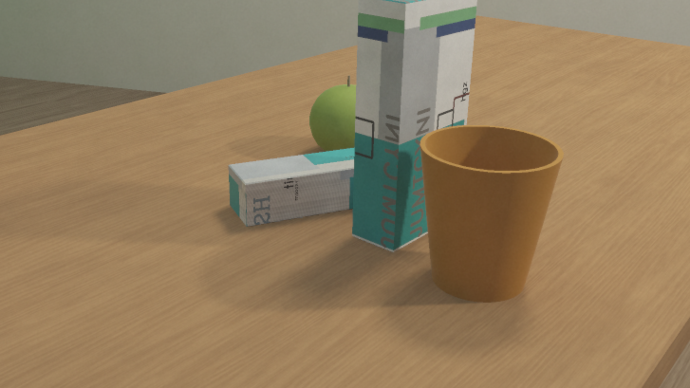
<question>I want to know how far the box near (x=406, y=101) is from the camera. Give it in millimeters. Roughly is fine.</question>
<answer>around 497 mm</answer>
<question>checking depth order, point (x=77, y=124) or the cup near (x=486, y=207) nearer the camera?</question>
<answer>the cup near (x=486, y=207)</answer>
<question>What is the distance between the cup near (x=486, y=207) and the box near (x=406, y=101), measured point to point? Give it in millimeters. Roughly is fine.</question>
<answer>around 98 mm</answer>
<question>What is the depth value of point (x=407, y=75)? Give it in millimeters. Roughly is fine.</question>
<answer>around 490 mm</answer>
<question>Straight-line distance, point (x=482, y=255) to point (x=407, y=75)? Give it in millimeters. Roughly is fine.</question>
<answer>around 125 mm</answer>
